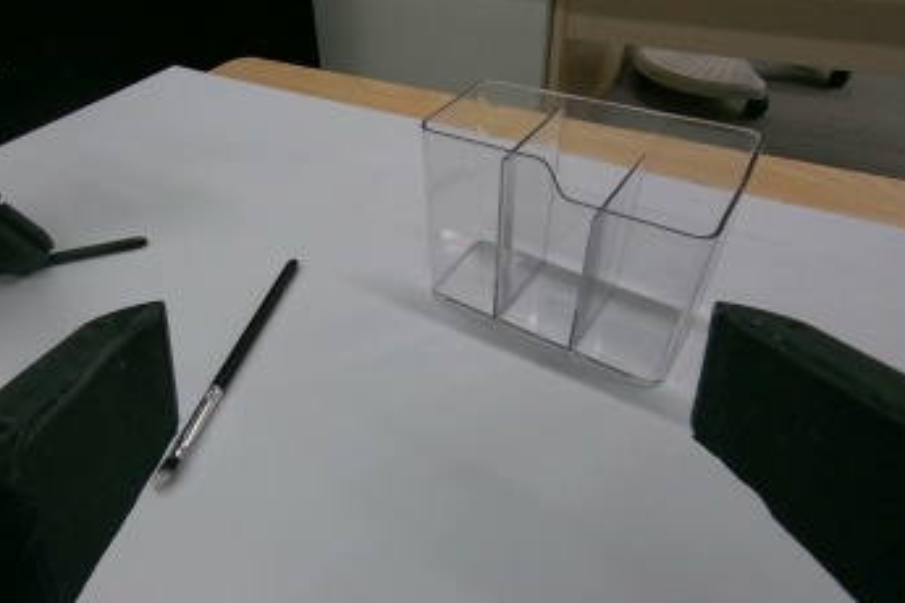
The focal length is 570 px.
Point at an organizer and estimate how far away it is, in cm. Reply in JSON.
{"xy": [554, 195], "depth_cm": 22.9}
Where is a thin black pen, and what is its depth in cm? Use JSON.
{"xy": [237, 355], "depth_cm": 29.3}
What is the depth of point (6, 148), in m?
0.520
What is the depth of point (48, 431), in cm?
6.1
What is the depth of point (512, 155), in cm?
23.2
